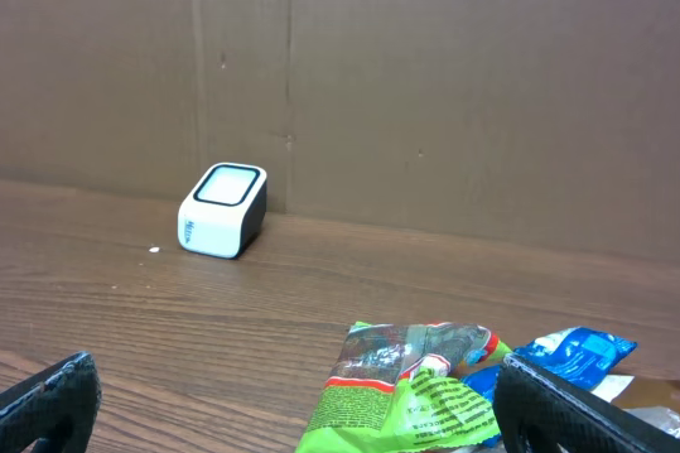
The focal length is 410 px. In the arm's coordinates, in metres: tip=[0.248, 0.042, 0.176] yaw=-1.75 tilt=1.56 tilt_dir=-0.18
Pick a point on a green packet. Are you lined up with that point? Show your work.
Green packet: pixel (394, 408)
Where the gripper would land, going straight down: below the picture
Offset right in the picture: about 0.066 m
Offset up in the picture: about 0.111 m
Picture right, in the arm's axes = (cos(yaw), sin(yaw)) = (cos(-1.75), sin(-1.75)) = (-0.178, -0.984)
Picture up, in the arm's axes = (-sin(yaw), cos(yaw)) = (0.984, -0.178)
Move = offset right * picture right + offset up * picture up = 0.066 * (-0.178, -0.984) + 0.111 * (0.984, -0.178) = (0.097, -0.085) m
New position = tip + move = (0.248, 0.042) + (0.097, -0.085) = (0.345, -0.043) m
Length of the move = sqrt(0.097^2 + (-0.085)^2) = 0.129 m
Lined up (within 0.02 m)? 0.129 >= 0.02, so no
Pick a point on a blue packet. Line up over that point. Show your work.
Blue packet: pixel (579, 352)
Where the gripper would land, going straight down: below the picture
Offset right in the picture: about 0.215 m
Offset up in the picture: about 0.161 m
Picture right, in the arm's axes = (cos(yaw), sin(yaw)) = (cos(-1.75), sin(-1.75)) = (-0.178, -0.984)
Picture up, in the arm's axes = (-sin(yaw), cos(yaw)) = (0.984, -0.178)
Move = offset right * picture right + offset up * picture up = 0.215 * (-0.178, -0.984) + 0.161 * (0.984, -0.178) = (0.120, -0.240) m
New position = tip + move = (0.248, 0.042) + (0.120, -0.240) = (0.368, -0.198) m
Length of the move = sqrt(0.120^2 + (-0.240)^2) = 0.268 m
Already lined up (within 0.02 m)? 0.268 >= 0.02, so no
